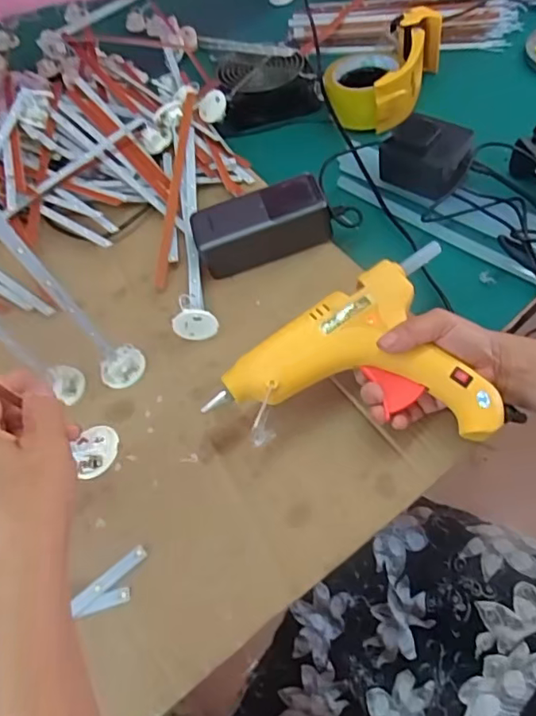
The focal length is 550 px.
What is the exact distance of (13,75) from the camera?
0.810 metres

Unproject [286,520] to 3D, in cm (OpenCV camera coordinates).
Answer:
(1.7, 11.9, 40.7)

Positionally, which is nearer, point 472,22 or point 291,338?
point 291,338

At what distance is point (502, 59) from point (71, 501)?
770 millimetres

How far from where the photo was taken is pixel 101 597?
39.9 cm

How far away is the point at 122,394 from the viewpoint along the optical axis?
19.68 inches

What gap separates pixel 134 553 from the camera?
40.9cm

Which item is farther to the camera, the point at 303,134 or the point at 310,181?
the point at 303,134

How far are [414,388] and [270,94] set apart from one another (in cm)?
46.7

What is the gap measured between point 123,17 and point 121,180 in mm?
440

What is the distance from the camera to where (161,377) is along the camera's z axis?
0.501 meters

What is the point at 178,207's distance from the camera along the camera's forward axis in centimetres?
60.5

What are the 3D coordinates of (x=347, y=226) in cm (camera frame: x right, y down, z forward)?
(8.6, -13.4, 55.1)

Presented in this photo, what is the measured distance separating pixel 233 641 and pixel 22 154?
0.588 m

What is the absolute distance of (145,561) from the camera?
0.409 meters

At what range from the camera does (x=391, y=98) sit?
2.063 feet

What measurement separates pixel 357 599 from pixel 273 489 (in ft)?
1.021

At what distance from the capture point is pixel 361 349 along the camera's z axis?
1.331 ft

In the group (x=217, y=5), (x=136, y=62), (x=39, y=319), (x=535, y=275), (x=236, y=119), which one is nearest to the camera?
(x=535, y=275)

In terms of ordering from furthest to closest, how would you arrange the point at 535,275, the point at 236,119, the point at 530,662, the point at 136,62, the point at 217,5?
1. the point at 217,5
2. the point at 136,62
3. the point at 236,119
4. the point at 535,275
5. the point at 530,662

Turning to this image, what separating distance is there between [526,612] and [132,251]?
0.521 metres

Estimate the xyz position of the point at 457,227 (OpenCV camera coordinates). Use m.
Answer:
(0.200, -0.135, 0.542)

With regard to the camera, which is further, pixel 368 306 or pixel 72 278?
pixel 72 278
